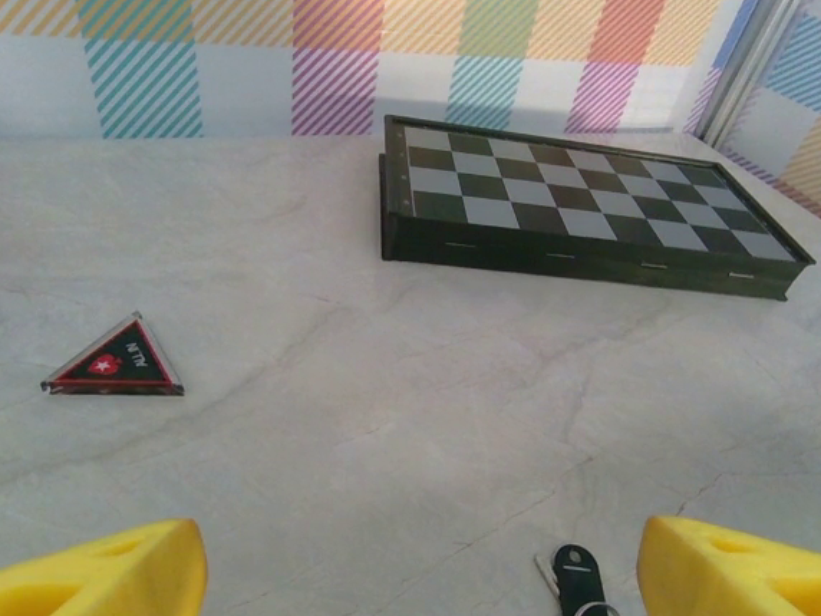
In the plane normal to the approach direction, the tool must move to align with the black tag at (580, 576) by 8 cm right and 15 cm down.
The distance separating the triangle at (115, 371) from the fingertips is 27 cm.
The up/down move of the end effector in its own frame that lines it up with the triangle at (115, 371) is 8 cm down.
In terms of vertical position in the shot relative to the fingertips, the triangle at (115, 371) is further up.
